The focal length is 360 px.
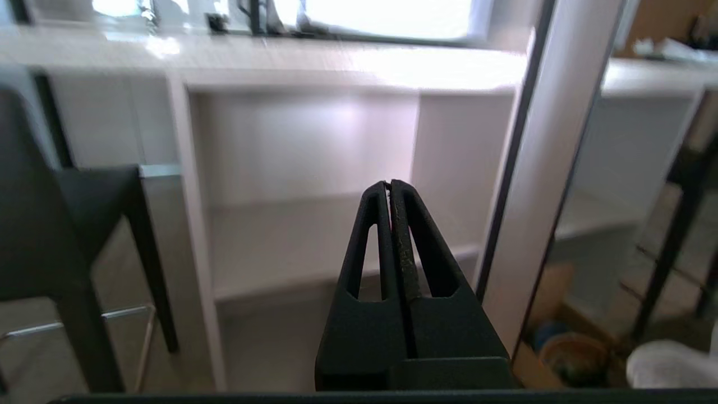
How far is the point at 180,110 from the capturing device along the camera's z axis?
460 millimetres

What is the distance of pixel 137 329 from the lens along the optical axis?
1116 mm

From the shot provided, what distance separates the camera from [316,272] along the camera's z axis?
65.7 cm

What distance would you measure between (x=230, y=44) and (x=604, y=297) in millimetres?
1203

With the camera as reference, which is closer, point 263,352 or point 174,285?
point 263,352

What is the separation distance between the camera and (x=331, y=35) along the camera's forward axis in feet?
2.07

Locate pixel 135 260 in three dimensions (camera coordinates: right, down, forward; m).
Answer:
(-0.900, 0.215, 1.432)

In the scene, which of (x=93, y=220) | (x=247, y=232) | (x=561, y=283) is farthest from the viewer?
(x=561, y=283)

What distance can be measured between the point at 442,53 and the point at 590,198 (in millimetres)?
801

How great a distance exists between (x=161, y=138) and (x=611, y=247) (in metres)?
2.22

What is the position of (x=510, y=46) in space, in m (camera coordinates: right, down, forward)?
(0.289, -0.311, 0.703)

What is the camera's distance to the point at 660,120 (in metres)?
0.95

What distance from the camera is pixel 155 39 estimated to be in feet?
1.34

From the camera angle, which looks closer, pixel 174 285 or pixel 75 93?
pixel 174 285

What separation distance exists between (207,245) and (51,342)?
2.908 feet

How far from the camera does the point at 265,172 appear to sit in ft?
2.92

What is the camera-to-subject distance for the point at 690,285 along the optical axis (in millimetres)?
1551

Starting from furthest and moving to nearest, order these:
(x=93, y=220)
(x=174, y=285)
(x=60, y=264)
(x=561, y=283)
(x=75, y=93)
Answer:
(x=75, y=93) > (x=174, y=285) > (x=561, y=283) > (x=93, y=220) > (x=60, y=264)

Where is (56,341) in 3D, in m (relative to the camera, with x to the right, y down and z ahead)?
(-0.890, 0.394, 1.050)

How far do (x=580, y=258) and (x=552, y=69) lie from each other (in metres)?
0.72

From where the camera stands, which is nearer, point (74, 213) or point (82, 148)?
point (74, 213)

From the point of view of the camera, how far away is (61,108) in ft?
6.08

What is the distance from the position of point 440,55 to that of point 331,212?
0.45 meters
